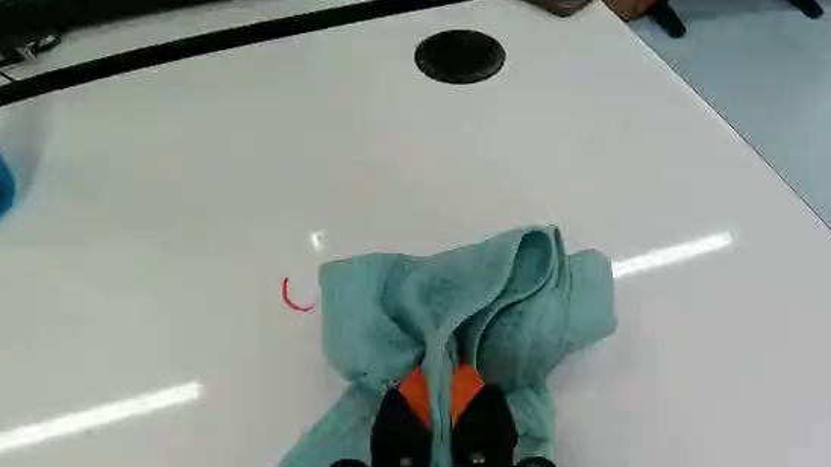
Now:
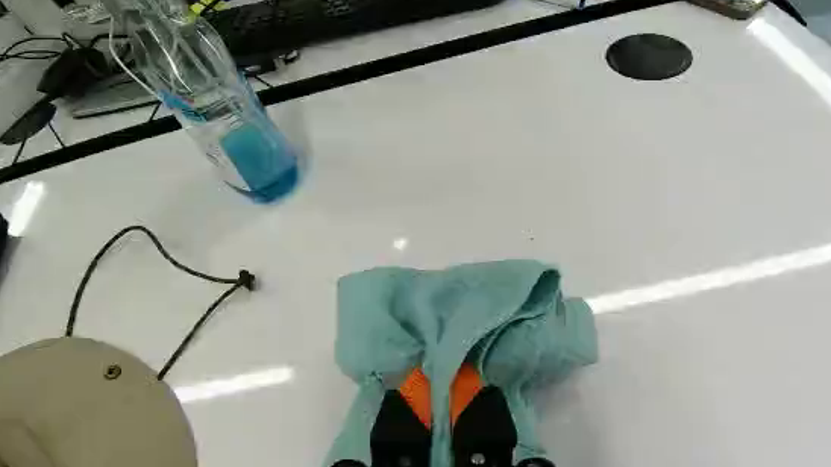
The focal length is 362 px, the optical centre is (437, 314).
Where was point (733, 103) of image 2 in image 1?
[539, 113]
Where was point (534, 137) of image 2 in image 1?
[315, 148]
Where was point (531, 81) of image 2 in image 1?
[326, 79]
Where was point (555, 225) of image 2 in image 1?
[316, 262]
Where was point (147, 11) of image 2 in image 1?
out of view
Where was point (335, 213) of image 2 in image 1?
[42, 250]
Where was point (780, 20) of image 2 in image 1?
[606, 20]
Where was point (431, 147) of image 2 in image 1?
[187, 160]
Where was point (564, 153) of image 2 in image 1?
[345, 170]
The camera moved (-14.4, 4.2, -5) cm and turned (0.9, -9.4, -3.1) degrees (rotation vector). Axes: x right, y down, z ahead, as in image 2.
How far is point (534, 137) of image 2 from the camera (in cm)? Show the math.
Same point in image 1: (315, 148)
Lens distortion: small
With the camera's turn undone = (315, 148) rotated by (-0.9, 9.4, 3.1) degrees = (387, 156)
Shift in x = 387 - 534 = -147 px
Pixels from centre = 387 - 437 = -50 px
Depth = (focal length * move right - pixels from centre * move ahead) / shift = (362 * (-14.4) - (-50) * (-5)) / (-147) = (-5212.8 - 250) / (-147) = -5462.8 / (-147) = 37.2 cm
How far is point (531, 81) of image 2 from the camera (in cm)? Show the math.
Same point in image 1: (326, 79)
Lens distortion: small
With the camera's turn undone = (326, 79) rotated by (-0.9, 9.4, 3.1) degrees = (401, 91)
Shift in x = 401 - 531 = -130 px
Pixels from centre = 401 - 437 = -36 px
Depth = (focal length * move right - pixels from centre * move ahead) / shift = (362 * (-14.4) - (-36) * (-5)) / (-130) = (-5212.8 - 180) / (-130) = -5392.8 / (-130) = 41.5 cm
